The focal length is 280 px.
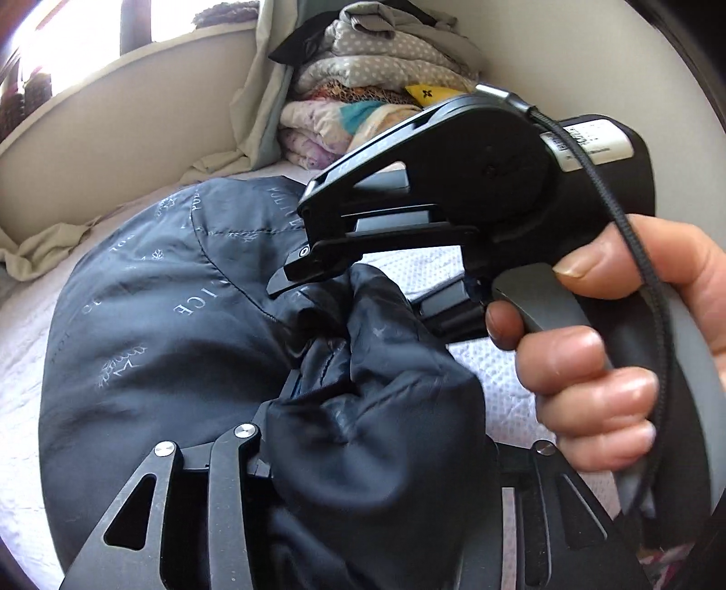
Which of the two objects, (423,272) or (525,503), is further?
(423,272)

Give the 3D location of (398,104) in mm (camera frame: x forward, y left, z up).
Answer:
(511, -100, 468)

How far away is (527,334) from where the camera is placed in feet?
0.24

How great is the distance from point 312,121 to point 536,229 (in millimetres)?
631

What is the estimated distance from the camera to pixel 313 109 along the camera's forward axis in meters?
0.52

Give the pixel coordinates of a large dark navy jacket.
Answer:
[150, 327]

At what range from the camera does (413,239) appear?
9.6 cm

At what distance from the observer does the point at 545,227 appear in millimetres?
65

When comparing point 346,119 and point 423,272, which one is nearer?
point 423,272

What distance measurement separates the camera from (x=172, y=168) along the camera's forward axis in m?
0.69

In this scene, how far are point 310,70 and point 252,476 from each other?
800mm

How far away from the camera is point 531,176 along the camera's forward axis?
61mm

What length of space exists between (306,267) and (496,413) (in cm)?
17.2

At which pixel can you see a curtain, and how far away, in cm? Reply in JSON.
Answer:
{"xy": [268, 105], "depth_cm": 59.0}

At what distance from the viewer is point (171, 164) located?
680 millimetres

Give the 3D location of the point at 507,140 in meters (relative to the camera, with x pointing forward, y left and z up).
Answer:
(0.056, -0.041, 0.044)

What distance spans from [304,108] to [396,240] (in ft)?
2.13

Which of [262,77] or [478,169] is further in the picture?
[262,77]

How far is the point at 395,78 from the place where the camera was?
1.577 feet
